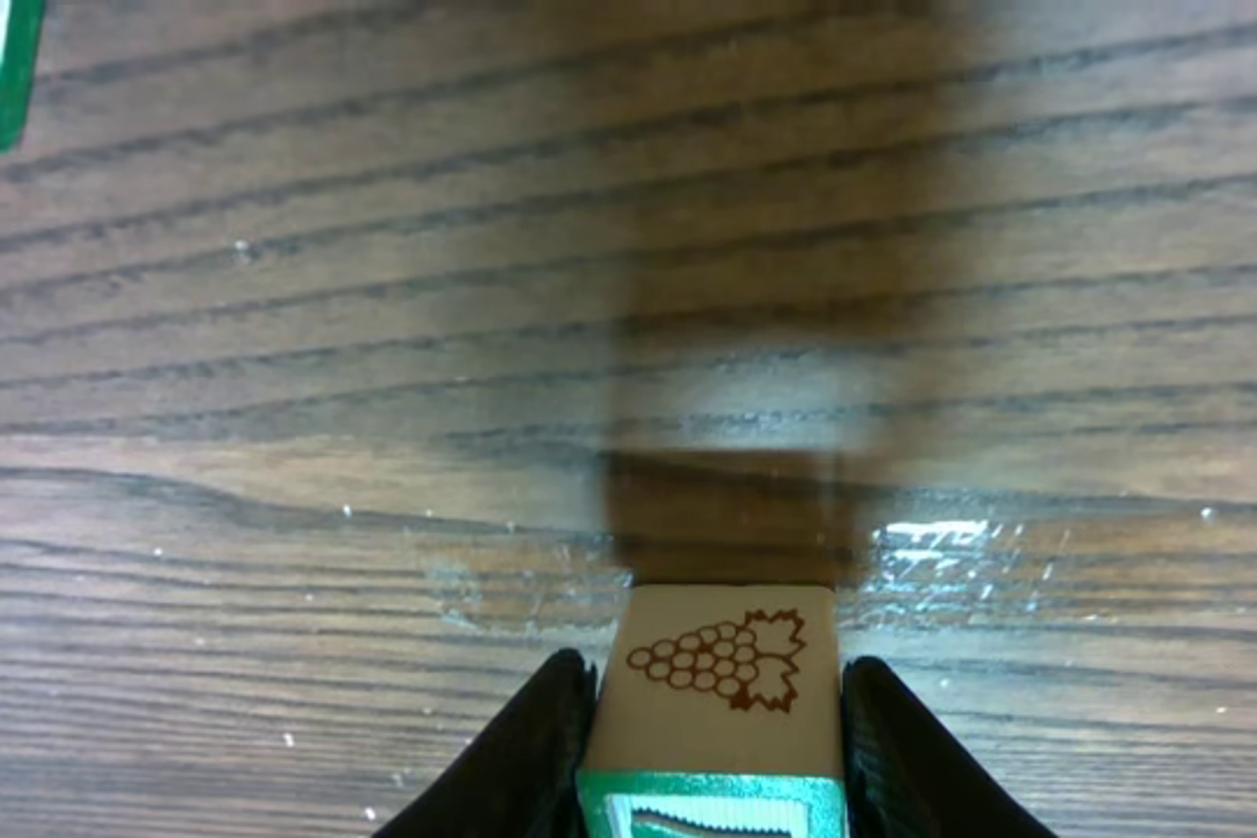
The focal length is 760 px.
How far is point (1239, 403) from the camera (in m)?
0.087
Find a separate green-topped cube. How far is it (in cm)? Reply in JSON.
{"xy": [715, 736], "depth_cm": 8.4}
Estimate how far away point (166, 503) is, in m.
0.110
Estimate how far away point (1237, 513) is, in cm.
9.5
